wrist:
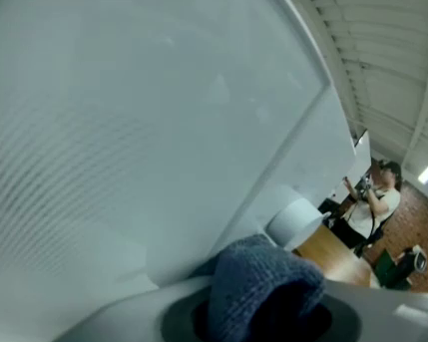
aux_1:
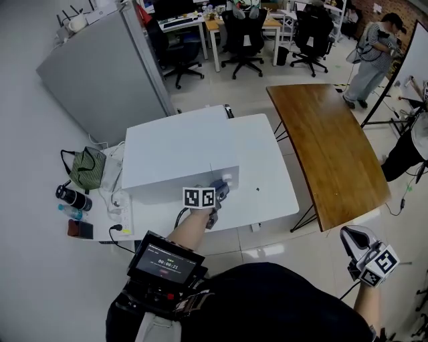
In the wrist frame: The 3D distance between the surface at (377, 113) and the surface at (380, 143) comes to one hundred thirty-eight centimetres.
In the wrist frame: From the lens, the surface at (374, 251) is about one hundred ninety-eight centimetres away.
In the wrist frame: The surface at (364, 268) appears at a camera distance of forty-three centimetres.
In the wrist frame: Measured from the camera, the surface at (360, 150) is one hundred eighteen centimetres away.
